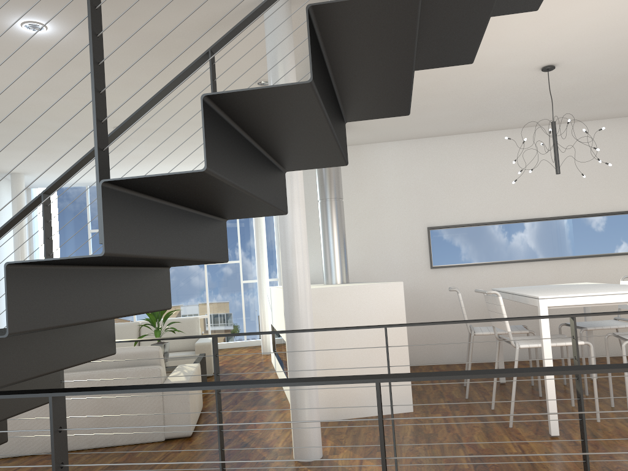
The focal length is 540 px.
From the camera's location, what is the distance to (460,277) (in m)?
5.24

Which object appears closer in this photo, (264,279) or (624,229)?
(624,229)

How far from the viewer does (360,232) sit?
17.7 ft

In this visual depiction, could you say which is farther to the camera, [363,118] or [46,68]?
[46,68]

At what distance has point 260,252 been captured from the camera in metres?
6.83

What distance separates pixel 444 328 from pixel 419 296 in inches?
15.3

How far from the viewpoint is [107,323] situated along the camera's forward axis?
2.12 m

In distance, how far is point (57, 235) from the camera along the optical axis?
7515mm

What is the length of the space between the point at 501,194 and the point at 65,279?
14.9ft

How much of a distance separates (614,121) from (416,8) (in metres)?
4.71

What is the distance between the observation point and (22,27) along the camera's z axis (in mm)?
3011

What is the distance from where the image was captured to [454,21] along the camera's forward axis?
1.65 metres

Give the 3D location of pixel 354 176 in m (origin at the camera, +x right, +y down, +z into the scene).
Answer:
(0.40, -0.73, 5.42)

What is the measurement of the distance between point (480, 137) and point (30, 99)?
12.9ft

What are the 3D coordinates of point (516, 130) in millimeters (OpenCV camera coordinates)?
(1939, -1140, 5216)

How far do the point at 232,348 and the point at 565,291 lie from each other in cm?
529

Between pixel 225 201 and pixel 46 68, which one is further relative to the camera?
pixel 46 68

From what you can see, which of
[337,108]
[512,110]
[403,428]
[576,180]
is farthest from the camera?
[576,180]

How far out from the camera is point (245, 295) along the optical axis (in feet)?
25.6

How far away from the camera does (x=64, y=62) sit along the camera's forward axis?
3495 millimetres

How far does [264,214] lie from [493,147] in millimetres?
3836

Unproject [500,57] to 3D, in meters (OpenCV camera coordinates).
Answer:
(1.16, -1.20, 3.39)

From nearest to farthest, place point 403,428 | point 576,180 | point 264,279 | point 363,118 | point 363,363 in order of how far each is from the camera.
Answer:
point 363,118, point 403,428, point 363,363, point 576,180, point 264,279
